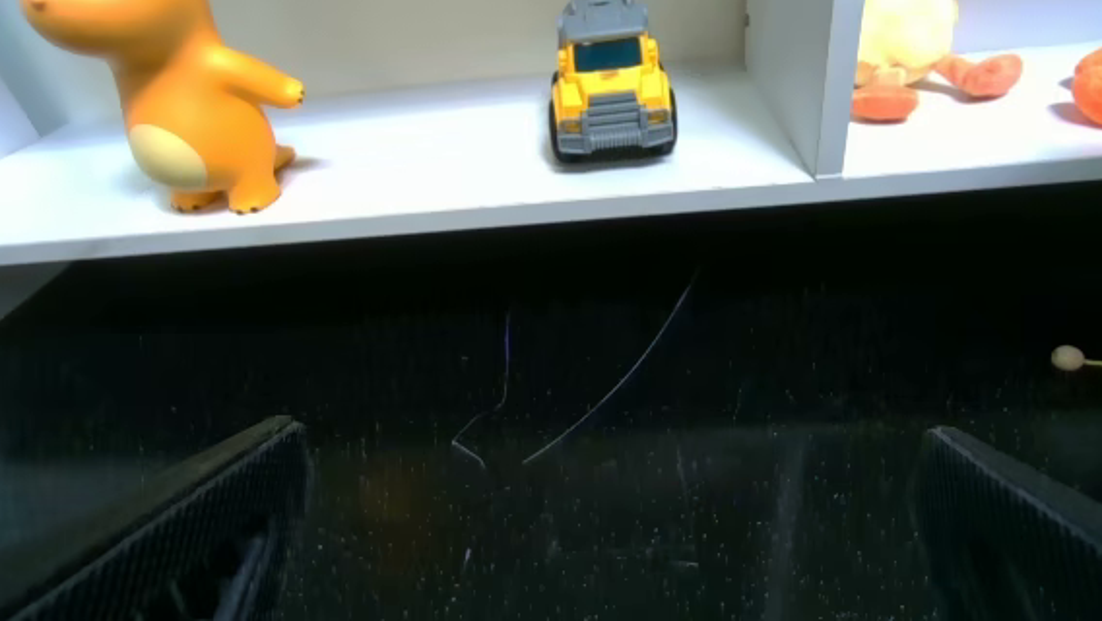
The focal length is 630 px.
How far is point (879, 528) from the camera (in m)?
0.25
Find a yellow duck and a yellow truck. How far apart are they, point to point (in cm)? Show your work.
Yellow duck: at (910, 6), depth ≈ 33.3 cm
Yellow truck: at (614, 98), depth ≈ 29.5 cm
Gap in the image plane ≈ 17.2 cm
Depth gap = 33.3 - 29.5 = 3.8 cm
Total distance = sqrt(gap in the image plane^2 + depth gap^2) = sqrt(17.2^2 + 3.8^2) = 17.6 cm
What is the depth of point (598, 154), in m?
0.32
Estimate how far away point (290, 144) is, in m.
0.40
